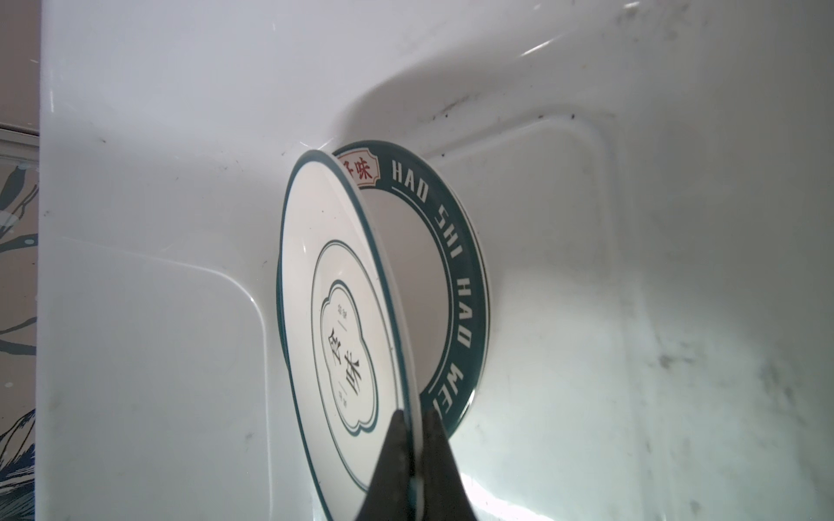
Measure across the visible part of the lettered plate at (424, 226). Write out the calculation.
Physical size ≈ 12.5 cm
Edge pixels: (387, 142), (474, 395)
Size in the image = √((474 − 387)² + (395 − 142)²) = 268 px
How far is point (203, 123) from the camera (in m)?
0.184
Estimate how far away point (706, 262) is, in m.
0.098
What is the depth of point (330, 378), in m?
0.174
